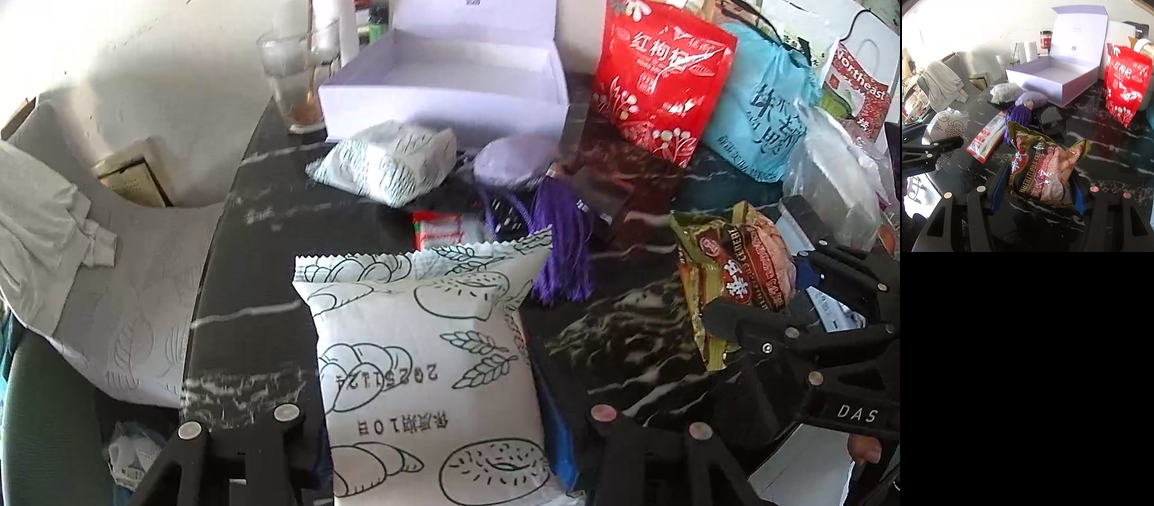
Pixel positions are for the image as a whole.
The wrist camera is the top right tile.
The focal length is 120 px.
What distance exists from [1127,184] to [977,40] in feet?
3.767

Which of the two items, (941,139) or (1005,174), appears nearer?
(1005,174)

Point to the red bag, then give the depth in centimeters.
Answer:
(1125, 83), 16.7 centimeters

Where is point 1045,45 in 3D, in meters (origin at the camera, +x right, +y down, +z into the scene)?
(0.085, -0.435, 0.531)

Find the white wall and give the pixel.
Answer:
(964,25)

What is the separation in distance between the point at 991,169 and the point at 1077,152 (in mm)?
148

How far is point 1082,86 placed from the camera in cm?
29.3

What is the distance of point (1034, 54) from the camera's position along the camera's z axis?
44.7cm

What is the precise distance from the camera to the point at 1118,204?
50 mm

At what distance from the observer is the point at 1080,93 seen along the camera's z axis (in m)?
0.301

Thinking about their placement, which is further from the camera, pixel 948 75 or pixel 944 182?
pixel 948 75

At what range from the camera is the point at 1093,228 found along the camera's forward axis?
0.115 feet

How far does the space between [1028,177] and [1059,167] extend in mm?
28

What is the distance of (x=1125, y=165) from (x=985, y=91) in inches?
17.95

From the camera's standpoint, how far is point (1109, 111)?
234mm

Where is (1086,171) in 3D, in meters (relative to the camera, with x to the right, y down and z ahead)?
(0.088, 0.068, 0.156)

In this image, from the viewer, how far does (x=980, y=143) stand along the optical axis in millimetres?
222

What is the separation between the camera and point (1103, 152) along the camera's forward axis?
0.170 m
